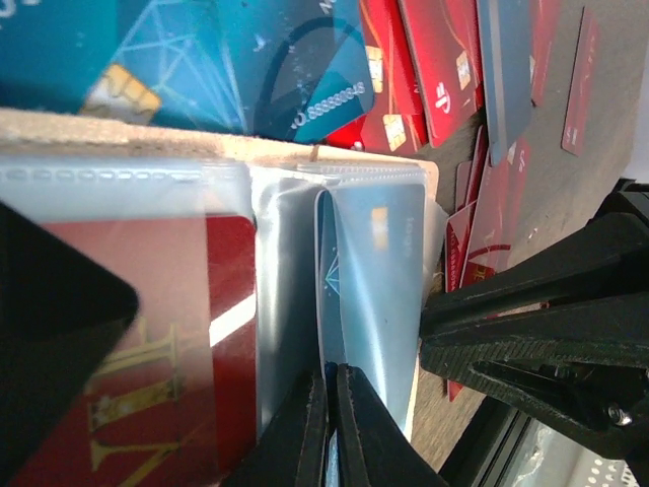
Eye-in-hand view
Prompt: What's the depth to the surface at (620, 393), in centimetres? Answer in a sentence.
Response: The surface at (620, 393) is at a depth of 12.5 cm.

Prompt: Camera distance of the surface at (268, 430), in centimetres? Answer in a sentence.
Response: The camera sees the surface at (268, 430) at a depth of 6.3 cm.

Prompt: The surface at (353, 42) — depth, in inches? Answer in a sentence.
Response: In this image, the depth of the surface at (353, 42) is roughly 3.7 in.

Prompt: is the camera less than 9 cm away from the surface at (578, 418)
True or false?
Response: false

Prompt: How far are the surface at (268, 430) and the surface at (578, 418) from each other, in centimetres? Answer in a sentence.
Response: From the surface at (268, 430) to the surface at (578, 418) it is 11.9 cm.

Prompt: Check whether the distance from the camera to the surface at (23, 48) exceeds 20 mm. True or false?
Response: true

